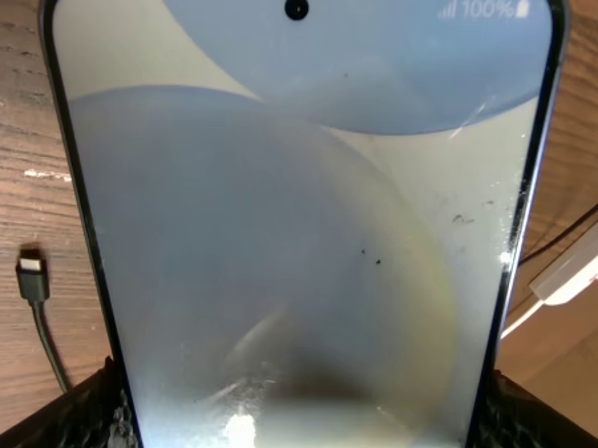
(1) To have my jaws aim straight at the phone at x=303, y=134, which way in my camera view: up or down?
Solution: Needs to go up.
